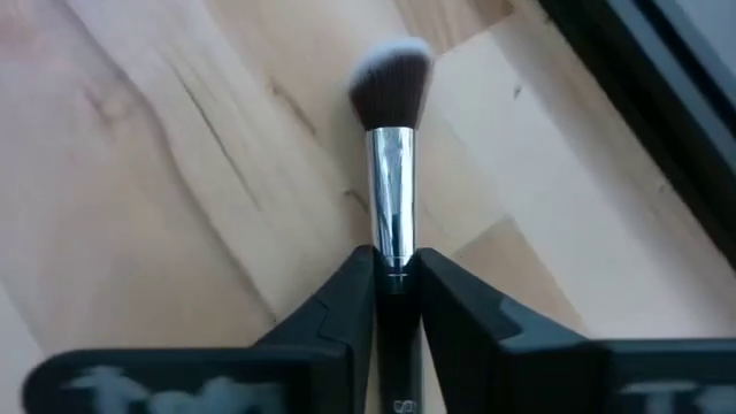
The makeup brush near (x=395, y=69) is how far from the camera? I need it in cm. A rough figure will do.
I'd estimate 10 centimeters.
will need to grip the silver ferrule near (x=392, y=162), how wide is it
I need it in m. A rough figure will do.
0.01 meters wide.
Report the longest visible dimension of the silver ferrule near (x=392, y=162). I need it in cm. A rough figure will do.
I'd say 4 centimeters.
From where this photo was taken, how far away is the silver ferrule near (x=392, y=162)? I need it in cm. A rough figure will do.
It's about 10 centimeters away.
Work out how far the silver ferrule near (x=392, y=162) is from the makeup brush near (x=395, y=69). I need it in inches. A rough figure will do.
Somewhere around 1 inch.
